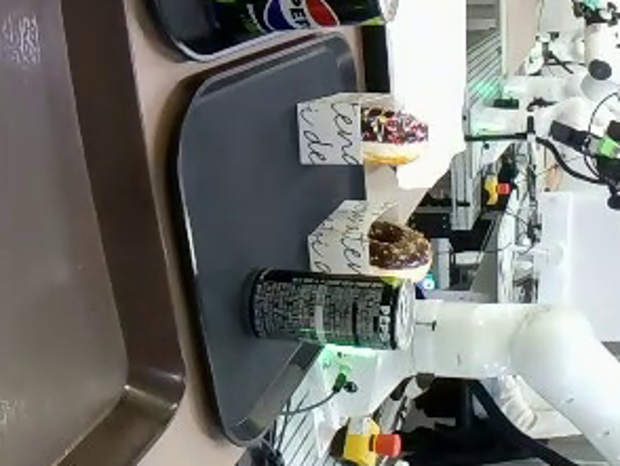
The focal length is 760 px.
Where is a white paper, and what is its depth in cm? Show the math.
Pixel: (327, 119)
Endpoints: (330, 98), (330, 163)
Size in the image = 163 - 98 = 65 px
Actual size ≈ 5.7 cm
Distance from the camera = focal length · actual size / size in the image = 760 · 5.7 / 65 = 66.6 cm
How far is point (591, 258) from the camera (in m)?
2.254
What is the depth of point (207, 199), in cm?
47.4
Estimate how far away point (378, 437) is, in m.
1.197
